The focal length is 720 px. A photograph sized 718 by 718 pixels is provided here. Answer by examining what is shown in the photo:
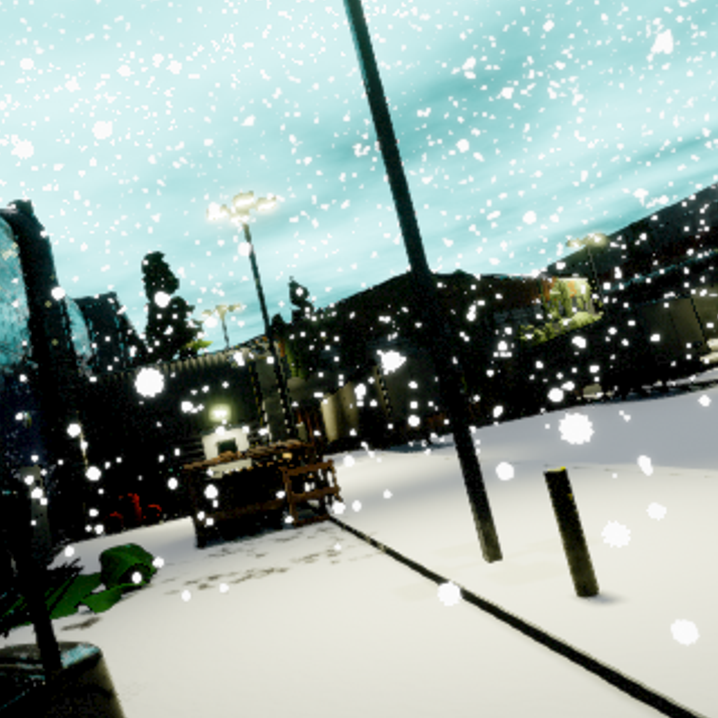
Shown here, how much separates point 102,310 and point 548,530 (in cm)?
5370

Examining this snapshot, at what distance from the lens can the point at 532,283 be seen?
5029 centimetres

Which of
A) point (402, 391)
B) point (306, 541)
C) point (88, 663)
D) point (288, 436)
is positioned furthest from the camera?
point (402, 391)

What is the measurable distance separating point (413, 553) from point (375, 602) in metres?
1.75

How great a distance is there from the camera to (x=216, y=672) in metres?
7.23

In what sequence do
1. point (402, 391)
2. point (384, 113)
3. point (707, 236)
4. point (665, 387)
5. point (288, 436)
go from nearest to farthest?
point (384, 113) < point (288, 436) < point (402, 391) < point (665, 387) < point (707, 236)

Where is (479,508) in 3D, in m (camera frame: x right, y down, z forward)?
(1.36, 1.80, 9.21)

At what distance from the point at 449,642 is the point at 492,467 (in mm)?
11866

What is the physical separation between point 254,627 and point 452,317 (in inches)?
1619

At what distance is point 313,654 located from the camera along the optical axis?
288 inches

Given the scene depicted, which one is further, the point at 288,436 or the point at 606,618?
the point at 288,436

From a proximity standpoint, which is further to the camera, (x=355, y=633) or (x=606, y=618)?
(x=355, y=633)

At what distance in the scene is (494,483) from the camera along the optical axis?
15.9 meters

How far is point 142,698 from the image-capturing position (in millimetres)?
6780

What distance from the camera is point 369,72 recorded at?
9551 millimetres

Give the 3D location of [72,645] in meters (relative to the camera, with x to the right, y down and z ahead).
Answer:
(-1.85, 1.83, 4.42)

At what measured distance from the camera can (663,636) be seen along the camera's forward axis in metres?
5.98

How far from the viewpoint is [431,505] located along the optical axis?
14435 mm

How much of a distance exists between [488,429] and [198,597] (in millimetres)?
27402

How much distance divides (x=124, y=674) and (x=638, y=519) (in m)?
6.67

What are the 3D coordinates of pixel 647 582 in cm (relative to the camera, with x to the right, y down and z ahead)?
(259, 207, 741)

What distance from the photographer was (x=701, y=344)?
34732 millimetres

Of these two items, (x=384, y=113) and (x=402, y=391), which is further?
(x=402, y=391)
